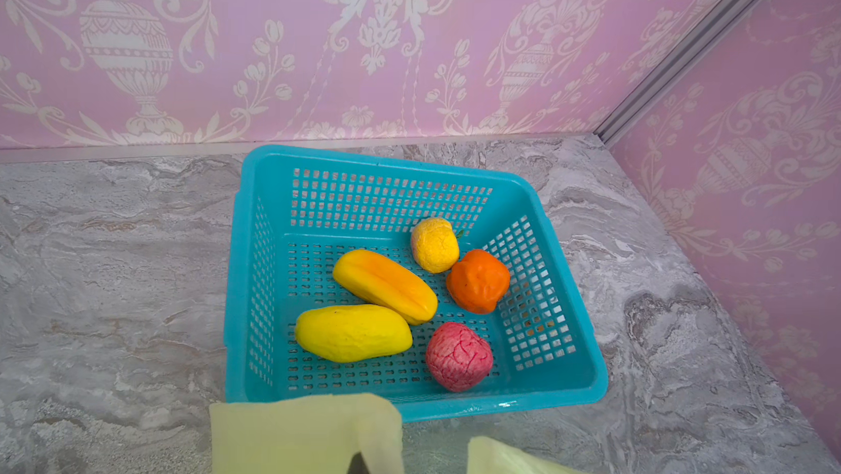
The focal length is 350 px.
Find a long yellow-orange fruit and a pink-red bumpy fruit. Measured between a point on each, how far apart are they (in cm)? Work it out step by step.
Long yellow-orange fruit: pixel (384, 284), depth: about 38.8 cm
Pink-red bumpy fruit: pixel (459, 355), depth: about 35.6 cm
Offset across the image: about 10.2 cm
Depth offset = 38.8 - 35.6 = 3.2 cm
Total distance = sqrt(offset across the image^2 + depth offset^2) = sqrt(10.2^2 + 3.2^2) = 10.7 cm
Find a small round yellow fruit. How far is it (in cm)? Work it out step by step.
Pixel: (435, 245)
Edge pixels: (412, 250), (457, 241)
Span in the image = sqrt((457 - 412)^2 + (250 - 241)^2) = 46 px
Actual span: about 5.6 cm
Depth = focal length * actual span / span in the image = 350 * 5.6 / 46 = 42.6 cm
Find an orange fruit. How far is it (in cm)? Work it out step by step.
Pixel: (477, 281)
Edge pixels: (460, 306), (495, 257)
Span in the image = sqrt((495 - 460)^2 + (306 - 257)^2) = 60 px
Actual span: about 6.7 cm
Depth = focal length * actual span / span in the image = 350 * 6.7 / 60 = 39.1 cm
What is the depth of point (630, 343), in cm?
50.7
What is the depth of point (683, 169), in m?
0.67
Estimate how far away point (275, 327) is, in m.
0.38
